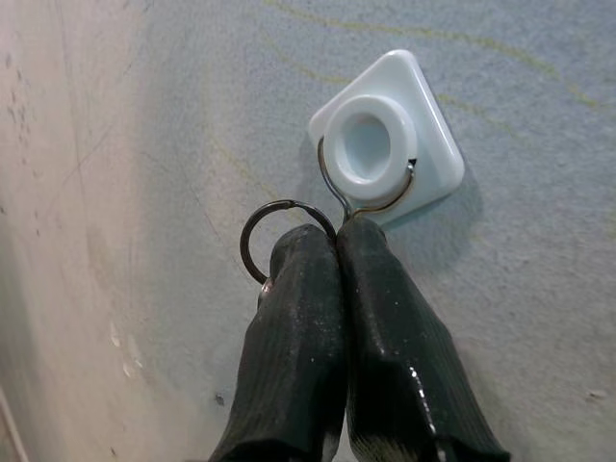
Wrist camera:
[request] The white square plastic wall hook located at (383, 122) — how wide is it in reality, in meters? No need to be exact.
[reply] 0.03
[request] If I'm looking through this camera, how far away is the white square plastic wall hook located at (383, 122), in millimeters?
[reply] 103
